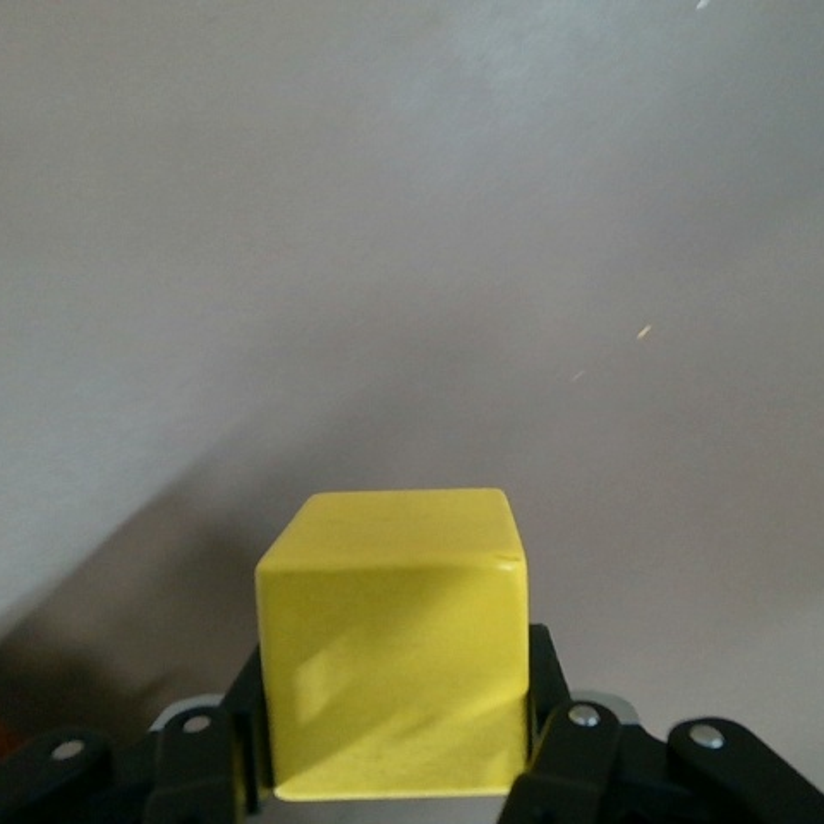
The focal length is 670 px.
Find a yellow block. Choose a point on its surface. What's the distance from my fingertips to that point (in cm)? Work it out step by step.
Where the fingertips would meet: at (406, 656), depth ≈ 16.4 cm
Yellow block: at (390, 593), depth ≈ 12.0 cm
Ahead = object depth − fingertip depth = 12.0 − 16.4 = -4.4 cm
Right of the fingertips ≈ 0.0 cm
Down from the fingertips ≈ -2.8 cm
Distance = √(ahead² + right² + down²) = √((-4.4)² + 0.0² + (-2.8)²) = 5.2 cm
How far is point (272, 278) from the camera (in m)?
0.37
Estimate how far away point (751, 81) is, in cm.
34.9
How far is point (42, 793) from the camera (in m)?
0.10
